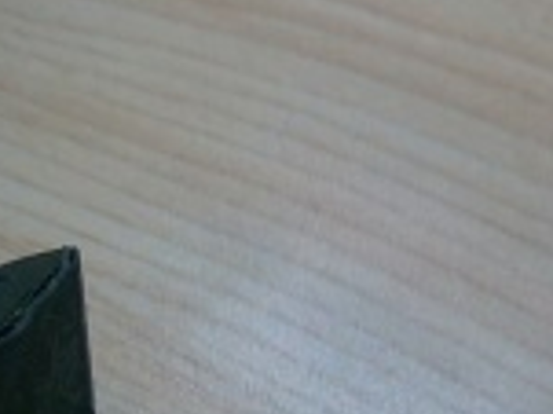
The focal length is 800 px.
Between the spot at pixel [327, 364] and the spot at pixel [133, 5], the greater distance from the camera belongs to the spot at pixel [133, 5].
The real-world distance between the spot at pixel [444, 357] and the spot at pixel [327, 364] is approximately 2 centimetres.
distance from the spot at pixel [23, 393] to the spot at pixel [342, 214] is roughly 7 centimetres
